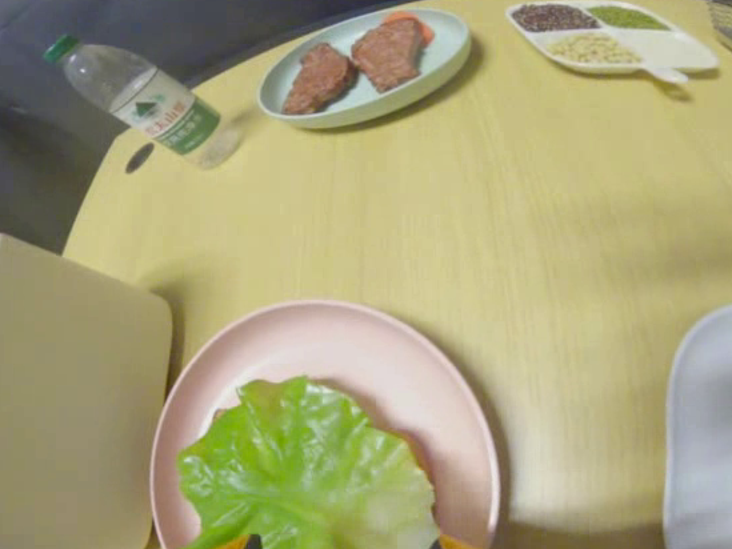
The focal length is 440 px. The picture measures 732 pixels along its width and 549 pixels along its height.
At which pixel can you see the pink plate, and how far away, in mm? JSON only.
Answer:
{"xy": [334, 340], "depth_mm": 239}

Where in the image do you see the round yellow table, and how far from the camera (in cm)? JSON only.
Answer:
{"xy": [548, 220], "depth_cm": 23.6}

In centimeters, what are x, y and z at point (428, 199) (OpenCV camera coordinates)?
(4.0, -5.8, 28.2)

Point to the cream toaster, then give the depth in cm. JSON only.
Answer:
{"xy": [54, 400], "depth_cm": 20.2}

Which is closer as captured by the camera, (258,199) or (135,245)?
(258,199)

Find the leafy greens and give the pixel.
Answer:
[308, 493]

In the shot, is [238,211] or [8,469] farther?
[238,211]

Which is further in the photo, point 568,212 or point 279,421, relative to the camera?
point 568,212

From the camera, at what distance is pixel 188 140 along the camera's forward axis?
1.264 feet

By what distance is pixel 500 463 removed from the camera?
18.1 centimetres

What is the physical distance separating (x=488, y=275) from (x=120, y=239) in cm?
43.1

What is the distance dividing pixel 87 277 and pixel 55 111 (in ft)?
2.294

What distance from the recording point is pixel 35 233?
68.0cm

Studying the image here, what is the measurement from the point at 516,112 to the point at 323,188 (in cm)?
16.1

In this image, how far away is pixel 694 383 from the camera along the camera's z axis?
0.154m

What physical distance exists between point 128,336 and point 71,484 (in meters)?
0.123

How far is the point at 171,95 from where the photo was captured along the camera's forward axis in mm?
344

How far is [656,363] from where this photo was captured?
172 mm

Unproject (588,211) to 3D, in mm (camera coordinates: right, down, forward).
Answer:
(126, -48, 228)

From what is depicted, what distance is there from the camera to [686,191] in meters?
0.207

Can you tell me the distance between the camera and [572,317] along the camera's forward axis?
0.666ft
